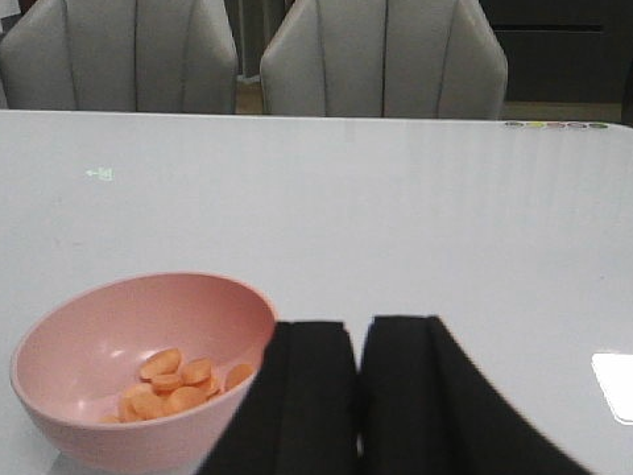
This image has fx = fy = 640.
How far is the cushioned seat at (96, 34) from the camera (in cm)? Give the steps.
Actual span ~ 41.4 cm
Edge pixels: (8, 33), (233, 38)
Apparent span = sqrt((233 - 8)**2 + (38 - 33)**2) = 225 px
Depth = focal length * actual span / apparent span = 640 * 41.4 / 225 = 117.8 cm
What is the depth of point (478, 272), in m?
0.523
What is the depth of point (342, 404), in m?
0.092
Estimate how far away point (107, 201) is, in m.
0.655
